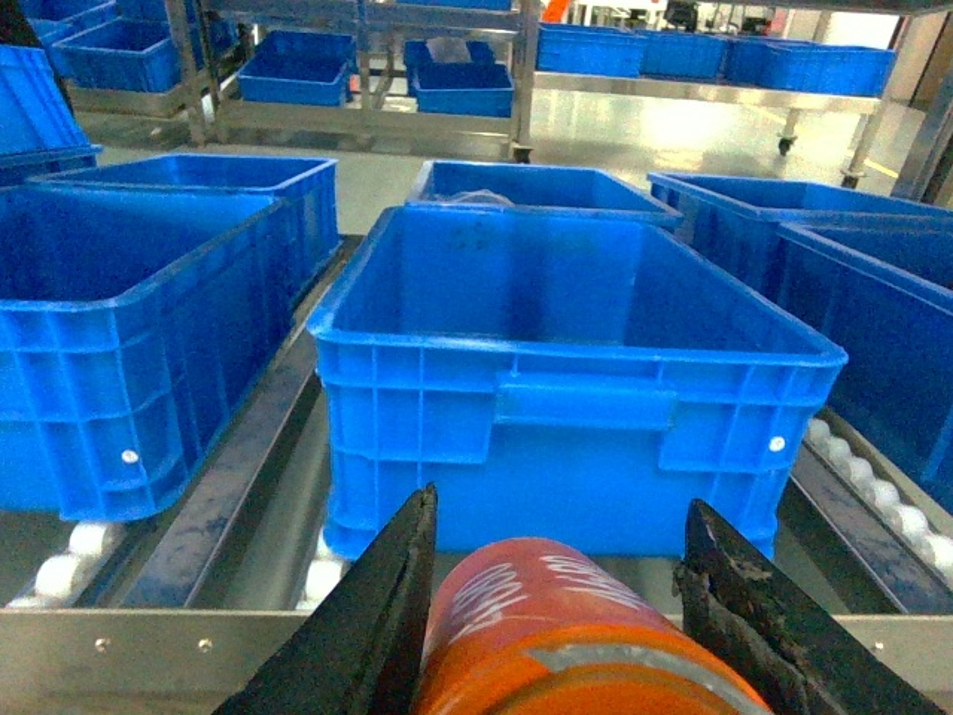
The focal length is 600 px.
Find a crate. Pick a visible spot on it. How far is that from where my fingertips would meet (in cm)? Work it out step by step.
Where the fingertips would meet: pixel (540, 506), depth ≈ 10.1 cm
Crate: pixel (574, 319), depth ≈ 76.5 cm
Forward = object depth - fingertip depth = 76.5 - 10.1 = 66.4 cm
Right of the fingertips ≈ 10.2 cm
Down from the fingertips ≈ -8.9 cm
Total distance = √(forward² + right² + down²) = √(66.4² + 10.2² + (-8.9)²) = 67.8 cm
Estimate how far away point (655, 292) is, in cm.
67.1
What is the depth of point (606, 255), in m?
0.73
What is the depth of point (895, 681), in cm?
6.5
